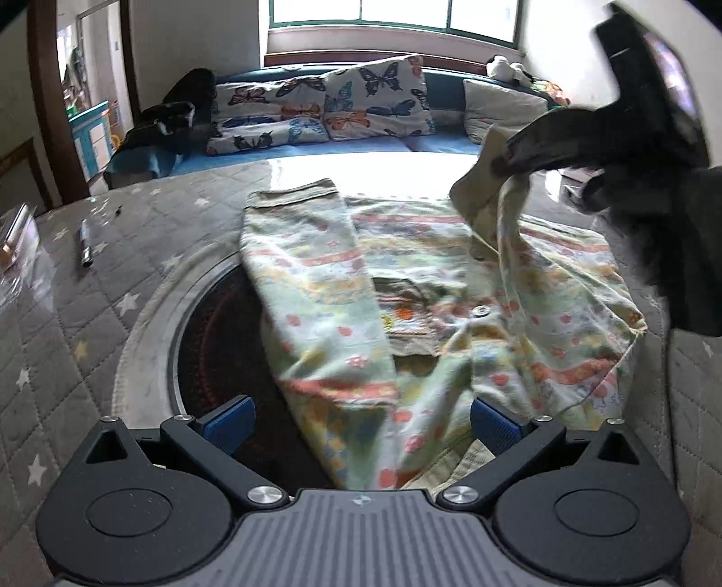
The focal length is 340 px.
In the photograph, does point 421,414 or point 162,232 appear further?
point 162,232

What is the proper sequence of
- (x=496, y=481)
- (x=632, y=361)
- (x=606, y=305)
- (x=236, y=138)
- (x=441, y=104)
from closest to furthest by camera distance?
(x=496, y=481) → (x=632, y=361) → (x=606, y=305) → (x=236, y=138) → (x=441, y=104)

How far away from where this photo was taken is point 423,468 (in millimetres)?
154

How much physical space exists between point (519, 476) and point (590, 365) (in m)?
0.168

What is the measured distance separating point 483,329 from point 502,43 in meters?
3.080

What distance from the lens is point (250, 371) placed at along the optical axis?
0.669 feet

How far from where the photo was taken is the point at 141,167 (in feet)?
3.191

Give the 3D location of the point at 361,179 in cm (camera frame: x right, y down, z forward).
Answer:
(-0.4, -17.2, 39.6)

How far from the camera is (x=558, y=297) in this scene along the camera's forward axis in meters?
0.237

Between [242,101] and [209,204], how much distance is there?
58.04 inches

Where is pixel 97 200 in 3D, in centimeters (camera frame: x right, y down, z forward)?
(-42.7, -18.6, 38.6)

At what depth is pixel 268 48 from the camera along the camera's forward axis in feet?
5.726

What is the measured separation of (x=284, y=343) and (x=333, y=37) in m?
2.584

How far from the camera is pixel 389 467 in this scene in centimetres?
14.8

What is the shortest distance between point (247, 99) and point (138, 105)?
30.44 inches

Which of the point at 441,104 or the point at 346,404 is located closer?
the point at 346,404

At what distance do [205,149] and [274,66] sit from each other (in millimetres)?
709

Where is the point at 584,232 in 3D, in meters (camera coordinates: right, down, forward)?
(0.259, -0.098, 0.325)

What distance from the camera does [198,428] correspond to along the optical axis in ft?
0.313

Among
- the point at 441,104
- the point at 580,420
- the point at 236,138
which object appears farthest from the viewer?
the point at 441,104

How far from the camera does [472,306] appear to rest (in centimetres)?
24.3

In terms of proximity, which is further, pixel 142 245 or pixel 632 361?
pixel 142 245

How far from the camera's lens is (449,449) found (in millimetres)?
163
